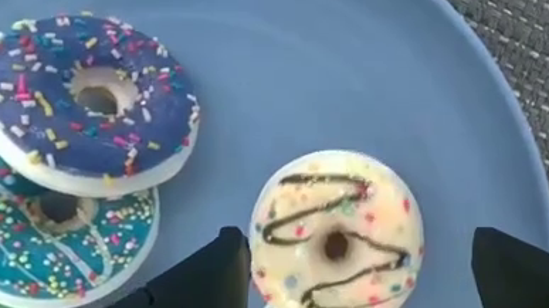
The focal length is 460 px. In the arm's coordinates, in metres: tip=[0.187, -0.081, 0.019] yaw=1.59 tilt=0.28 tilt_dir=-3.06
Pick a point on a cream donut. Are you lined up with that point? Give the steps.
Cream donut: at (335, 246)
Spot straight below the gripper: (364, 246)
Gap right in the image ≈ -0.007 m
Gap up in the image ≈ 0.000 m
Image right, in the arm's axes = (cos(yaw), sin(yaw)) = (cos(1.59), sin(1.59)) = (-0.019, 1.000)
Image up, in the arm's axes = (-sin(yaw), cos(yaw)) = (-1.000, -0.019)
Move = gap right × image right + gap up × image up = -0.007 × (-0.019, 1.000) + 0.000 × (-1.000, -0.019) = (0.000, -0.007) m
New position = tip + move = (0.187, -0.081) + (0.000, -0.007) = (0.187, -0.088) m
Distance to move = √(0.000² + (-0.007)²) = 0.007 m
Lined up (within 0.02 m)? 0.007 < 0.02, so yes
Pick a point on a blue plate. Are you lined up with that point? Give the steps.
Blue plate: at (291, 37)
Spot straight below the gripper: (364, 246)
Gap right in the image ≈ -0.019 m
Gap up in the image ≈ 0.053 m
Image right, in the arm's axes = (cos(yaw), sin(yaw)) = (cos(1.59), sin(1.59)) = (-0.019, 1.000)
Image up, in the arm's axes = (-sin(yaw), cos(yaw)) = (-1.000, -0.019)
Move = gap right × image right + gap up × image up = -0.019 × (-0.019, 1.000) + 0.053 × (-1.000, -0.019) = (-0.053, -0.020) m
New position = tip + move = (0.187, -0.081) + (-0.053, -0.020) = (0.134, -0.101) m
Distance to move = √((-0.053)² + (-0.020)²) = 0.057 m
Lined up (within 0.02 m)? 0.057 ≥ 0.02, so no
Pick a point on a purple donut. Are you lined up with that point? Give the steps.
Purple donut: at (85, 102)
Spot straight below the gripper: (364, 246)
Gap right in the image ≈ -0.071 m
Gap up in the image ≈ 0.034 m
Image right, in the arm's axes = (cos(yaw), sin(yaw)) = (cos(1.59), sin(1.59)) = (-0.019, 1.000)
Image up, in the arm's axes = (-sin(yaw), cos(yaw)) = (-1.000, -0.019)
Move = gap right × image right + gap up × image up = -0.071 × (-0.019, 1.000) + 0.034 × (-1.000, -0.019) = (-0.033, -0.072) m
New position = tip + move = (0.187, -0.081) + (-0.033, -0.072) = (0.154, -0.153) m
Distance to move = √((-0.033)² + (-0.072)²) = 0.079 m
Lined up (within 0.02 m)? 0.079 ≥ 0.02, so no
